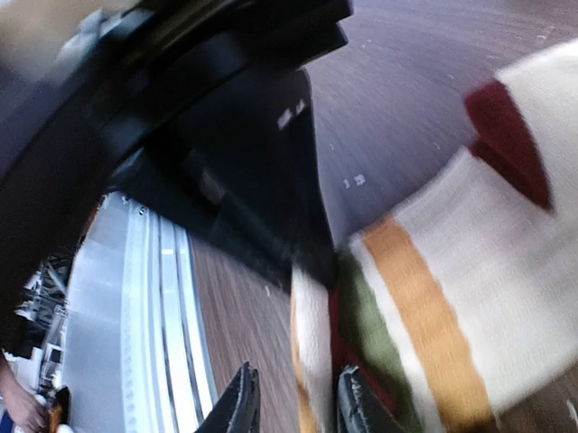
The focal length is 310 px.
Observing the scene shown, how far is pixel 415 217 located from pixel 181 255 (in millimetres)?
176

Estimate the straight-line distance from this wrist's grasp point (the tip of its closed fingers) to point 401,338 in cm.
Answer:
3.7

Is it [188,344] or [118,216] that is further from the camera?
[118,216]

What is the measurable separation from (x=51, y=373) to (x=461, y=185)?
29.95 inches

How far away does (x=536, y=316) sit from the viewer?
2.55 inches

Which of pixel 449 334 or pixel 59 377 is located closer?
pixel 449 334

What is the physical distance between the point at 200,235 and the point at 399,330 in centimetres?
7.1

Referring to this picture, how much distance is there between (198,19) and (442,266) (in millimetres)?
100

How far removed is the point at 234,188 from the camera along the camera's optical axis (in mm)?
76

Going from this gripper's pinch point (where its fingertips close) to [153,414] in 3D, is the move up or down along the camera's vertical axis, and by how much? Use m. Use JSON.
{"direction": "down", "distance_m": 0.084}

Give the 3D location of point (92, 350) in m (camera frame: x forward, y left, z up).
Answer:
(0.304, 0.255, -0.172)

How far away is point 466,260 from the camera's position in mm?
87

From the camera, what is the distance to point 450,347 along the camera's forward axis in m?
0.079

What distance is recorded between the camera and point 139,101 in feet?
0.199

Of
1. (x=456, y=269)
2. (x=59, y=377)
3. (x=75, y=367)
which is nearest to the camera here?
(x=456, y=269)

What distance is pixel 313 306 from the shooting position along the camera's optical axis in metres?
0.103

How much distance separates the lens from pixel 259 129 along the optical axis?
0.221 ft

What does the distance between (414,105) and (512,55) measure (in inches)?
2.13

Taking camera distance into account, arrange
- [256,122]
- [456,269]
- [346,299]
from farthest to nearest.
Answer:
[346,299]
[456,269]
[256,122]

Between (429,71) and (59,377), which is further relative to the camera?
(59,377)

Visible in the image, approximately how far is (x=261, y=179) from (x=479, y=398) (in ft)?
0.289

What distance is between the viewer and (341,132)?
15.5 cm

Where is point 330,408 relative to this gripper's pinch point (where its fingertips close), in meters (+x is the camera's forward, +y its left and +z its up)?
(-0.007, -0.010, -0.008)

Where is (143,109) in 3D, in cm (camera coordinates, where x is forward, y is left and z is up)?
(6.2, 3.5, 2.4)

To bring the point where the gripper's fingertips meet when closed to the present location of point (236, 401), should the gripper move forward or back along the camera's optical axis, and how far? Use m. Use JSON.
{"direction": "back", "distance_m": 0.023}

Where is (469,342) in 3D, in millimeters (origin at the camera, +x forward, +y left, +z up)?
(76, -53, -38)

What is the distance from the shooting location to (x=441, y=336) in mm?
83
